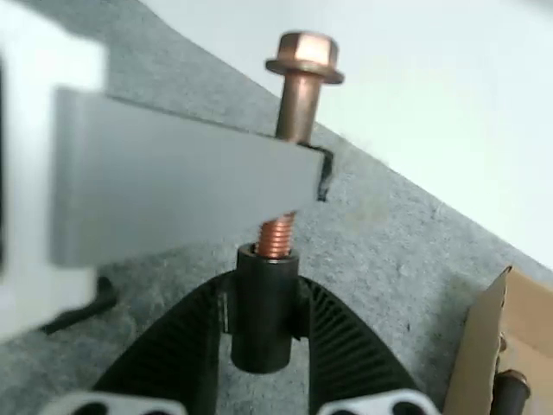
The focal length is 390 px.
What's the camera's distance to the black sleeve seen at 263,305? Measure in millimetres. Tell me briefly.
The camera is separated from the black sleeve seen at 263,305 by 114 mm.
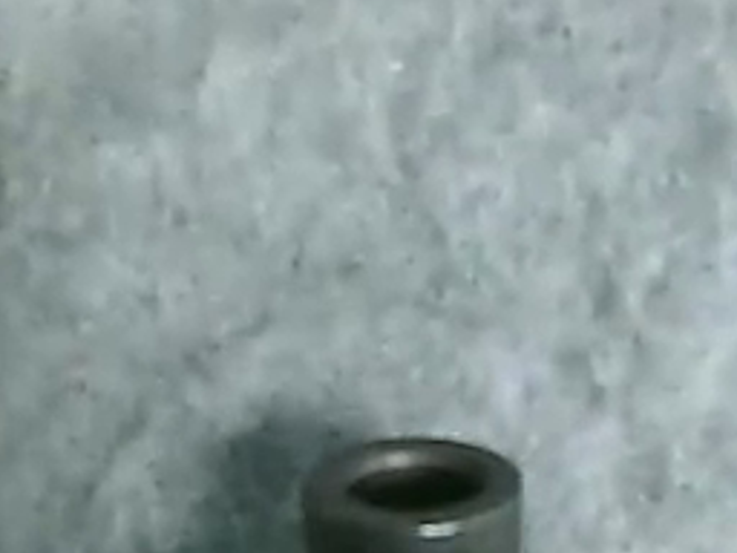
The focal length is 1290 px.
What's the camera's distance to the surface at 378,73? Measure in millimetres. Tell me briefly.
The camera is separated from the surface at 378,73 by 146 mm.
